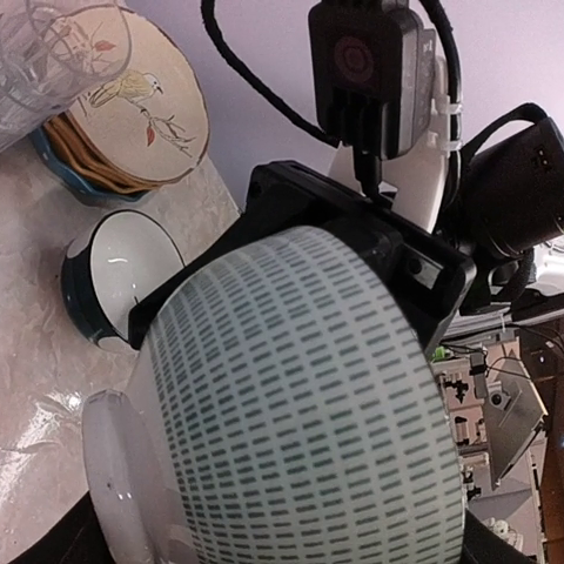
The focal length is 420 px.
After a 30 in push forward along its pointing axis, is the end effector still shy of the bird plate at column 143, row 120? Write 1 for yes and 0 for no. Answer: 0
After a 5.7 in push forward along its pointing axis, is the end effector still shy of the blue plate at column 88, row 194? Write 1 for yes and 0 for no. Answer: 1
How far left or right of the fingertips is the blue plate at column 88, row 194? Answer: From here, 5.9 in left.
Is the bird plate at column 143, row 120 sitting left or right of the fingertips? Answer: Easy: left.
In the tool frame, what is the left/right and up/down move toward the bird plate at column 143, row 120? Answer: Go 4.3 in left and 2.6 in up.
